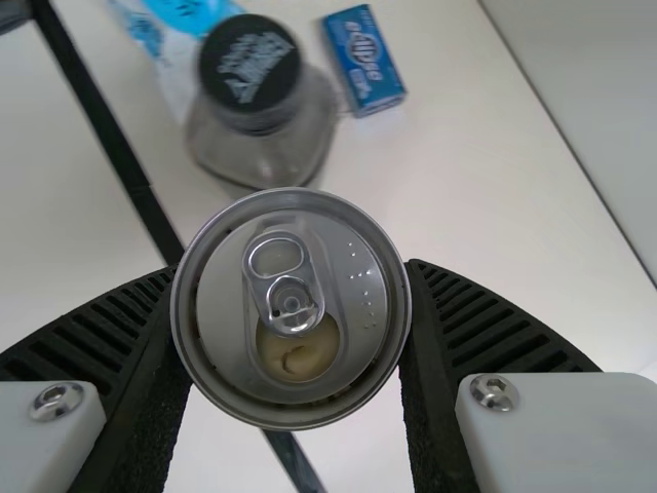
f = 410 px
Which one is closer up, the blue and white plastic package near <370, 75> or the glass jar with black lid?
The glass jar with black lid, I think.
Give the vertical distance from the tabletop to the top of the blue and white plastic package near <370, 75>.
It reaches 2.0 cm.
